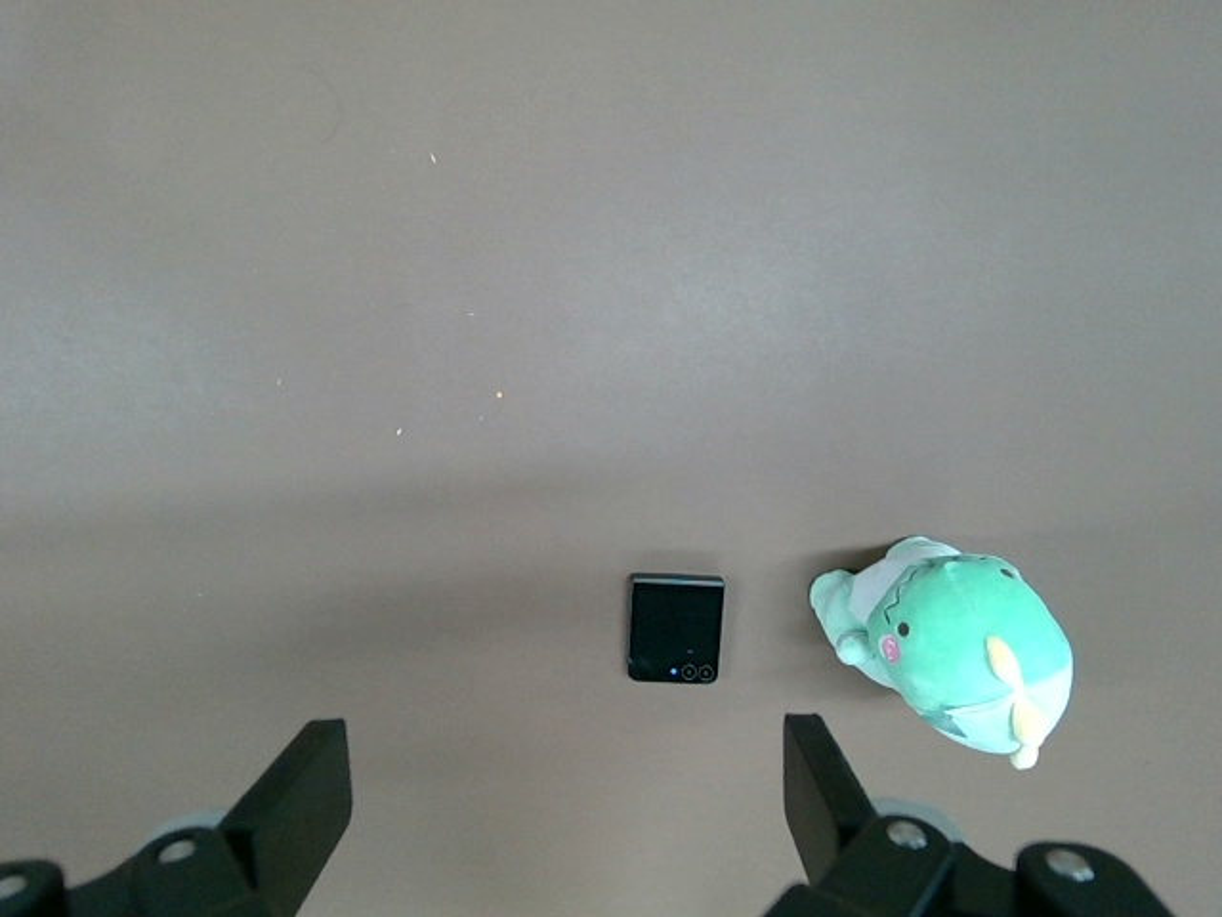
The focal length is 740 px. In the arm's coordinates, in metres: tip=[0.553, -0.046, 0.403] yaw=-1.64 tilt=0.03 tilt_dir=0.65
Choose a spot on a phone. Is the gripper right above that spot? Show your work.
Phone: at (673, 610)
Spot straight below the gripper: (606, 489)
Offset right in the image ≈ 0.051 m
Offset up in the image ≈ -0.094 m
Image right, in the arm's axes = (cos(yaw), sin(yaw)) = (cos(-1.64), sin(-1.64)) = (-0.069, -0.998)
Image up, in the arm's axes = (-sin(yaw), cos(yaw)) = (0.998, -0.069)
Move = offset right × image right + offset up × image up = 0.051 × (-0.069, -0.998) + (-0.094) × (0.998, -0.069) = (-0.097, -0.044) m
Goal = tip + move = (0.553, -0.046) + (-0.097, -0.044) = (0.456, -0.090) m
Distance to move = √((-0.097)² + (-0.044)²) = 0.107 m
Lined up (within 0.02 m)? 0.107 ≥ 0.02, so no
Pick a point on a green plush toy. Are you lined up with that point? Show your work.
Green plush toy: at (940, 621)
Spot straight below the gripper: (606, 489)
Offset right in the image ≈ 0.188 m
Offset up in the image ≈ -0.054 m
Image right, in the arm's axes = (cos(yaw), sin(yaw)) = (cos(-1.64), sin(-1.64)) = (-0.069, -0.998)
Image up, in the arm's axes = (-sin(yaw), cos(yaw)) = (0.998, -0.069)
Move = offset right × image right + offset up × image up = 0.188 × (-0.069, -0.998) + (-0.054) × (0.998, -0.069) = (-0.067, -0.184) m
Goal = tip + move = (0.553, -0.046) + (-0.067, -0.184) = (0.486, -0.230) m
Distance to move = √((-0.067)² + (-0.184)²) = 0.196 m
Lined up (within 0.02 m)? 0.196 ≥ 0.02, so no
